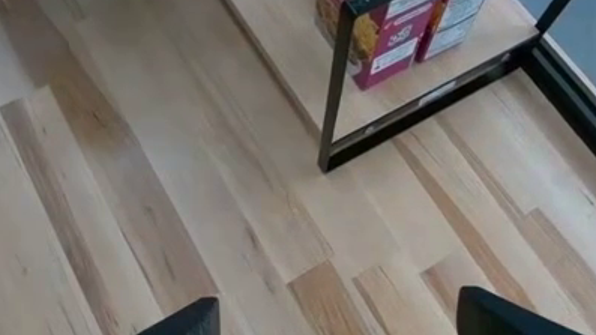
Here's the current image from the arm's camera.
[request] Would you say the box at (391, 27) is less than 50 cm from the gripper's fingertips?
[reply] Yes
